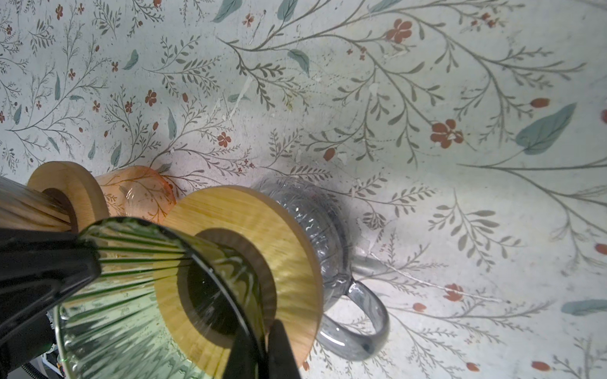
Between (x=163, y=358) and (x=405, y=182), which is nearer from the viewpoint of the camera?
(x=163, y=358)

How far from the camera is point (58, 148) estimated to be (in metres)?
0.32

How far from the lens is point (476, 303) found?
0.663ft

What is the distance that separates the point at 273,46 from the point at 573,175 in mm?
217

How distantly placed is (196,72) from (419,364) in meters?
0.30

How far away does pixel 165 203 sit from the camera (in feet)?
0.87

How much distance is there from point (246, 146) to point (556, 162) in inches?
8.37

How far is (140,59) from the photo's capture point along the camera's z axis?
263mm

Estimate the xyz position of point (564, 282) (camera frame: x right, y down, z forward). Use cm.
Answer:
(15.7, 5.3, 18.9)

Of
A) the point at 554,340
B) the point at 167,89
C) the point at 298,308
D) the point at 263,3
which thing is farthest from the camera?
the point at 167,89

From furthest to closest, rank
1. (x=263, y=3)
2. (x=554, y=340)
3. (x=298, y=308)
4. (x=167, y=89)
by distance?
(x=167, y=89) > (x=263, y=3) > (x=554, y=340) > (x=298, y=308)

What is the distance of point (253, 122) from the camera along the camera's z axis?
0.23 metres

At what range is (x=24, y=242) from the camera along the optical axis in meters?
0.08

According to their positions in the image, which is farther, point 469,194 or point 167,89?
point 167,89

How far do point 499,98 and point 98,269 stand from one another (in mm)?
239

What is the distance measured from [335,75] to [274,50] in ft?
0.19

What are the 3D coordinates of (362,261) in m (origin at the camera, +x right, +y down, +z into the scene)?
(0.045, 0.054, 0.220)

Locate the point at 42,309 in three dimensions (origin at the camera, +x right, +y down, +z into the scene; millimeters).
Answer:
(-92, 40, 80)

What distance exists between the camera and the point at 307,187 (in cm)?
22.7

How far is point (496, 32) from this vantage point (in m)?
0.18

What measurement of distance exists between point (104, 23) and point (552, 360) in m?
0.49

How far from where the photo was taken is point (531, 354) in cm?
19.7

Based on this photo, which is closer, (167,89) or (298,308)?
(298,308)
